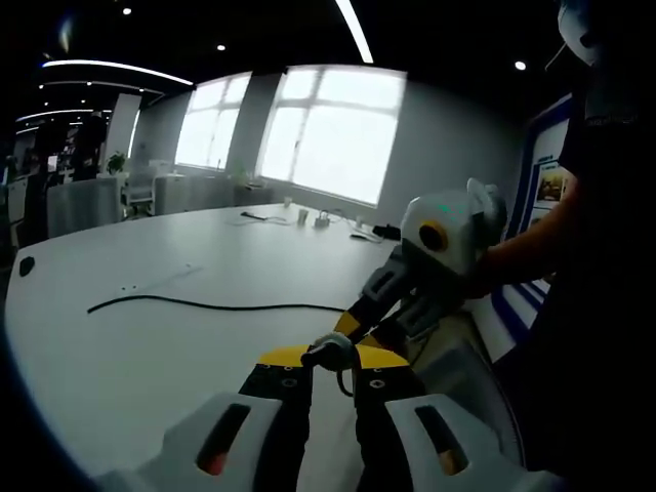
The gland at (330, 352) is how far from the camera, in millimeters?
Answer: Approximately 113 millimeters
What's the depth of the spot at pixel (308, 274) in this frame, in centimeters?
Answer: Approximately 73.4 centimeters
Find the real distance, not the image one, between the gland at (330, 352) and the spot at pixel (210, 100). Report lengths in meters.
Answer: Approximately 4.885 meters
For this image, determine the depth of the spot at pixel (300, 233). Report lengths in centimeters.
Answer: Approximately 121.3 centimeters
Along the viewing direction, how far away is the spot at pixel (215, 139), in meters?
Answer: Approximately 3.162 meters
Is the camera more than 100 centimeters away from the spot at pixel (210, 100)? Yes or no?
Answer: Yes
